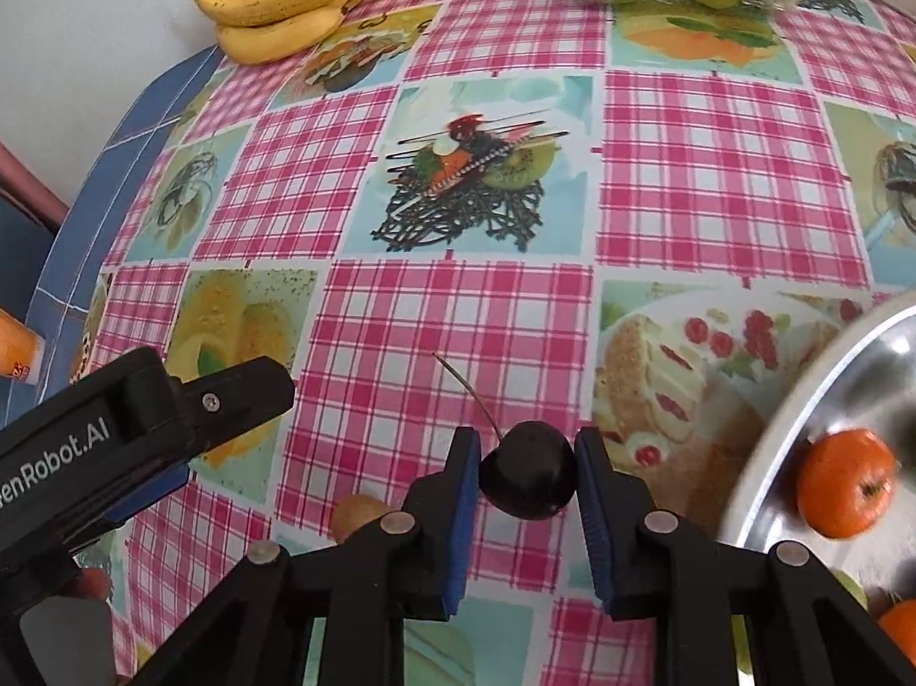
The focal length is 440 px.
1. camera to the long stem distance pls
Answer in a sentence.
The distance from the camera to the long stem comes out to 0.164 metres.
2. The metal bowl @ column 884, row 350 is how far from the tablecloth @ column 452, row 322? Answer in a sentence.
Taking depth into account, the tablecloth and the metal bowl are 0.166 metres apart.
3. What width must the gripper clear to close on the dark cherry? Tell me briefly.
The dark cherry is roughly 0.025 metres across.
